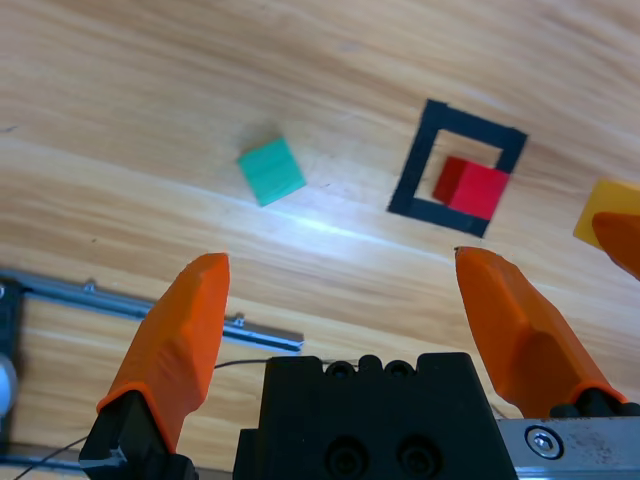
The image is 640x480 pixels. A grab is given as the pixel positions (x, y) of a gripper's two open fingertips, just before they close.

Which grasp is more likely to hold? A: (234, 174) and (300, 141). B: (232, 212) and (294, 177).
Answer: A

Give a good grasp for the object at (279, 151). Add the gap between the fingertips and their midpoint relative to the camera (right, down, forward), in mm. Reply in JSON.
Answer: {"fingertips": [[239, 183], [306, 151]], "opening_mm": 62, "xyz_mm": [-38, -62, 326]}

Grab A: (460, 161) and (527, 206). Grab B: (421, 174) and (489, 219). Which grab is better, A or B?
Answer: B

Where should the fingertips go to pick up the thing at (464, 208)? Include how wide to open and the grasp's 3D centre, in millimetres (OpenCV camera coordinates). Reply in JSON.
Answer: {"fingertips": [[453, 215], [472, 152]], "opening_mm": 57, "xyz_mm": [127, -51, 348]}

